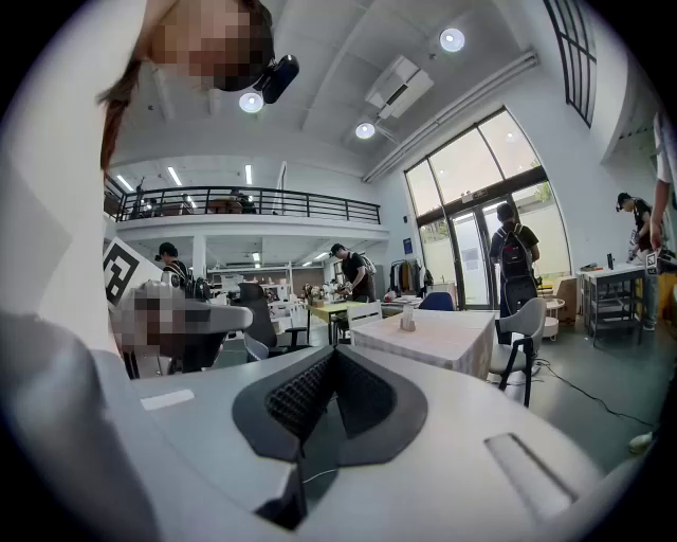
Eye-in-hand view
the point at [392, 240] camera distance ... 5.07 metres
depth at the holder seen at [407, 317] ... 0.89 metres
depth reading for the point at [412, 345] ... 0.65 metres
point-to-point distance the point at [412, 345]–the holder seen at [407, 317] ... 0.25 metres
